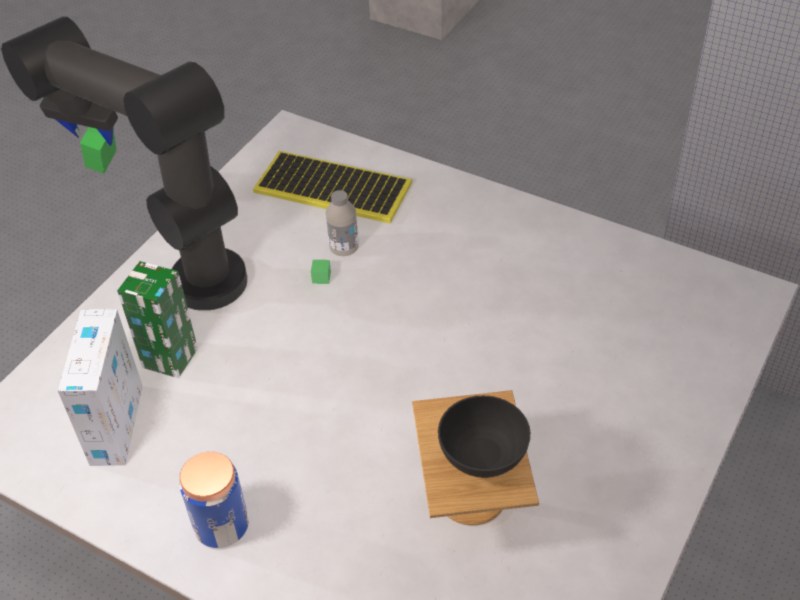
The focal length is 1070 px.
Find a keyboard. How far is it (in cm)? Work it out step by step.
Position in the image: (329, 177)
Endpoints: (265, 171), (401, 201)
Span in the image = √((401 - 265)² + (201 - 171)²) = 139 px
True span ≈ 29.7 cm
Depth = focal length · true span / span in the image = 1070 · 29.7 / 139 = 228.6 cm
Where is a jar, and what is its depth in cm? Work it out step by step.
Position in the image: (214, 499)
Endpoints: (185, 506), (242, 492)
Span in the image = √((242 - 185)² + (506 - 492)²) = 59 px
True span ≈ 8.5 cm
Depth = focal length · true span / span in the image = 1070 · 8.5 / 59 = 154.2 cm
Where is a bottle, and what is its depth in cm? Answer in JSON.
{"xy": [342, 225], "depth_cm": 200.5}
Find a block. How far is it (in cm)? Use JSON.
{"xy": [320, 271], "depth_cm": 199.2}
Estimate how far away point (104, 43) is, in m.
4.02
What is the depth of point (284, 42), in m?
3.98
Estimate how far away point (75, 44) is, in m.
1.83
